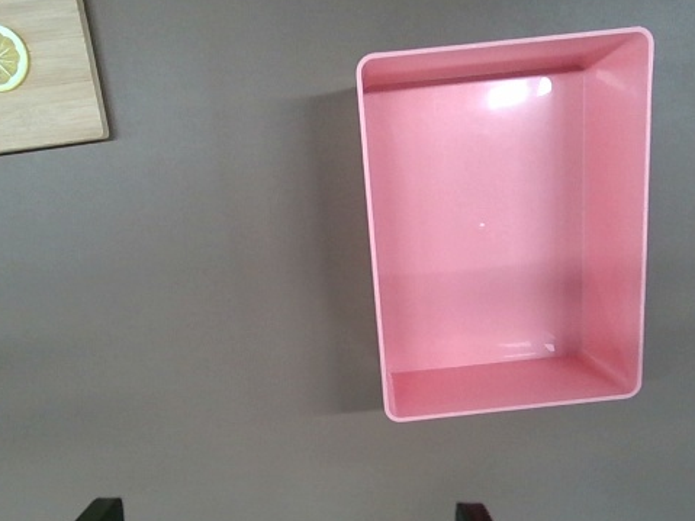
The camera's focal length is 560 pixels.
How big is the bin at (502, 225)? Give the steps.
Actual span ≈ 32.4 cm
Edges: (502, 42), (534, 406)
Apparent span = √((534 − 502)² + (406 − 42)²) = 365 px
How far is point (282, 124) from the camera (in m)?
0.552
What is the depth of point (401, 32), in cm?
53.3
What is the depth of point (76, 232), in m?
0.574
